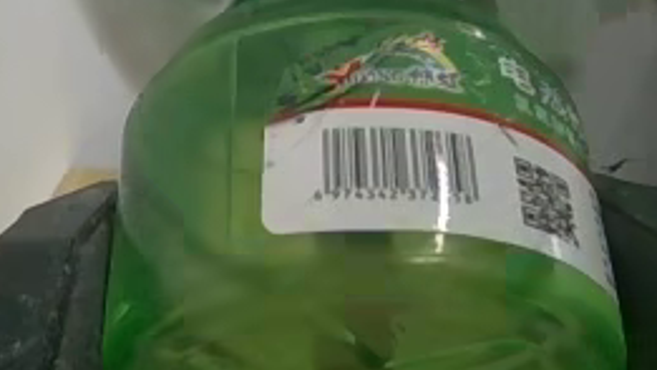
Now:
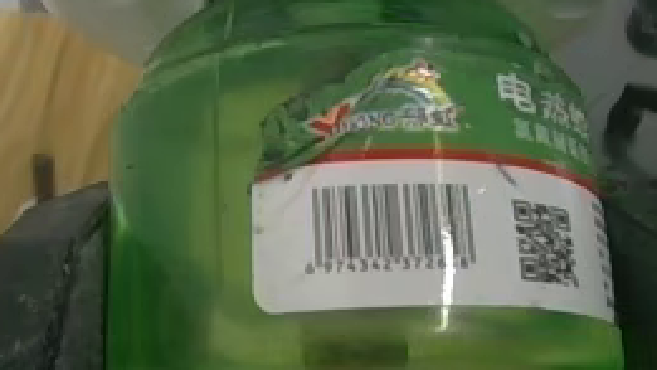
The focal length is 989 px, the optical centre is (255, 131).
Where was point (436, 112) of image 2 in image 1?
moved
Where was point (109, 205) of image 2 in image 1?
on the gripper
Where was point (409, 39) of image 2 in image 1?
moved
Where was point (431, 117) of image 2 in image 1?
moved
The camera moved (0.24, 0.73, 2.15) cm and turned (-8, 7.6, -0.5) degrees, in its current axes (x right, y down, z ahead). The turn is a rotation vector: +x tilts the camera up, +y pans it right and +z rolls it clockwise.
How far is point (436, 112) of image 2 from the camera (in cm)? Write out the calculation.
Same point in image 1: it moved, so can't triangulate
Estimated depth ≈ 7.1 cm
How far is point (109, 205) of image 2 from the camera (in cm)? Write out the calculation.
Same point in image 1: it moves with the camera, so can't triangulate
Estimated depth ≈ 8.5 cm
